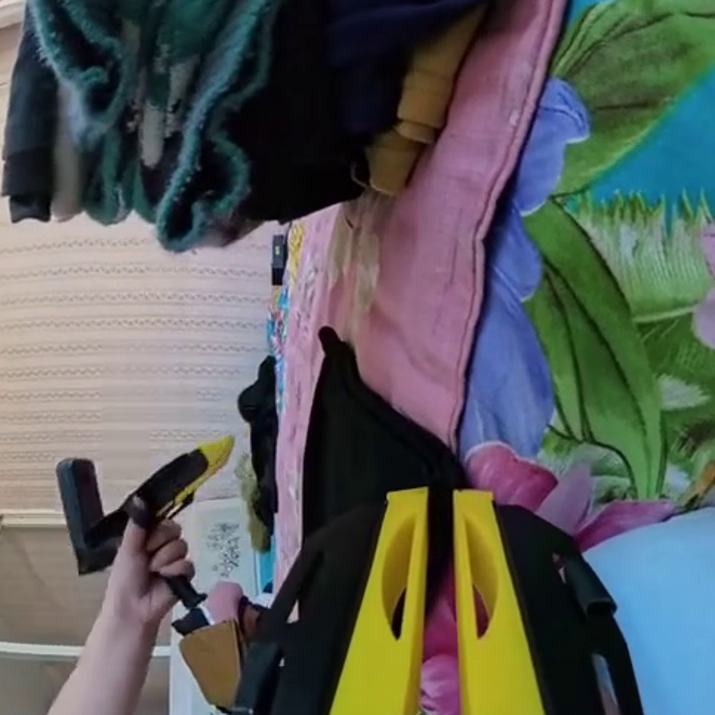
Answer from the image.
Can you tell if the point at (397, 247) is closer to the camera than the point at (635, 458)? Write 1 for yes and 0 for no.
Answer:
0
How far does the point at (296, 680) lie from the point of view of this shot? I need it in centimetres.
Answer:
5.6 cm
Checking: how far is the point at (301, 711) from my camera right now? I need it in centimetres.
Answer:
5.0 cm
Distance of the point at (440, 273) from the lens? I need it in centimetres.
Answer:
17.8 cm
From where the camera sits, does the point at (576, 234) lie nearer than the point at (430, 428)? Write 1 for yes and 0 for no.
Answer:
1
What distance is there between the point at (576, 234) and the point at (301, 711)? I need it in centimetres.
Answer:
14.4 cm
